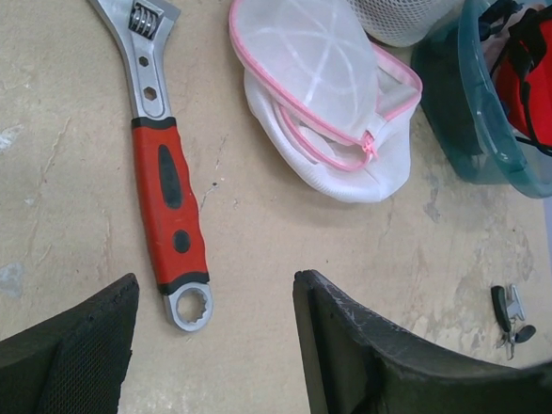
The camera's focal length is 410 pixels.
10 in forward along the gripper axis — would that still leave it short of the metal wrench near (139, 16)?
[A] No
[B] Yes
[A]
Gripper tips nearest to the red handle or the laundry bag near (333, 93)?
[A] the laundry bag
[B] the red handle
[B]
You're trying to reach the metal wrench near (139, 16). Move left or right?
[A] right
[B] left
[B]
